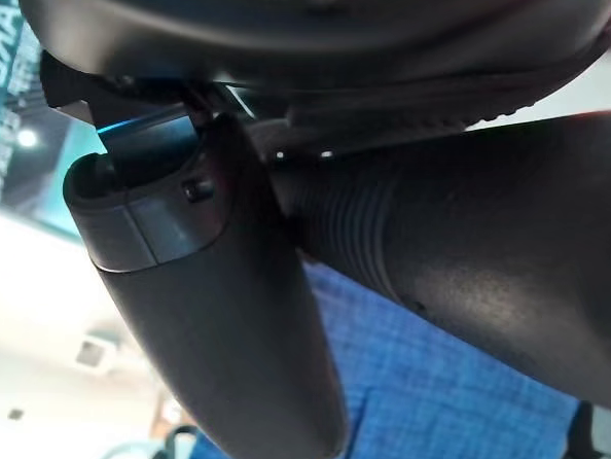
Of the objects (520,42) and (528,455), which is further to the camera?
(528,455)

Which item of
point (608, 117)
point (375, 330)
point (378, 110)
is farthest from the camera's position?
point (375, 330)

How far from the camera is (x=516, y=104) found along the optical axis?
6.1 cm

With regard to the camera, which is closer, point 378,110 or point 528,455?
point 378,110

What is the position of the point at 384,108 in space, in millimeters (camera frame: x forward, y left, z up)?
(62, -15, 24)

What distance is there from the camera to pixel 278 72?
0.052 m

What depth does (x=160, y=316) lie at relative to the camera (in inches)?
2.55

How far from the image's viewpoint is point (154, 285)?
63mm

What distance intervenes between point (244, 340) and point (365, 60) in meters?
0.059

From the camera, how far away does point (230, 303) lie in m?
0.066

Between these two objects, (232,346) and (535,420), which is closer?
(232,346)

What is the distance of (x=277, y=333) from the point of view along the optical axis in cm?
7.0

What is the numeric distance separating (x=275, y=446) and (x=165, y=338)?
0.142 feet

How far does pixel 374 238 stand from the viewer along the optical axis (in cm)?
6.3

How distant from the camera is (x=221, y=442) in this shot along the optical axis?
0.079 meters

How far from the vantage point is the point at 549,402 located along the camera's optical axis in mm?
298

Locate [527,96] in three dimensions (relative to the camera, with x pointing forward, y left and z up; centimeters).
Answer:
(5.9, -4.2, 2.5)

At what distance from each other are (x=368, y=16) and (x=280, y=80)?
0.057ft

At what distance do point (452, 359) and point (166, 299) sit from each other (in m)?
0.270

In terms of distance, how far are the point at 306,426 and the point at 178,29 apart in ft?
0.295

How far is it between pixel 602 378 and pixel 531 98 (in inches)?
1.96

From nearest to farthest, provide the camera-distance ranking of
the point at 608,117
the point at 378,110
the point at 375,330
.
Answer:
the point at 608,117 → the point at 378,110 → the point at 375,330

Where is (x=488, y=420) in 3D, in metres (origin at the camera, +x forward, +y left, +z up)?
(0.273, -0.166, -0.174)
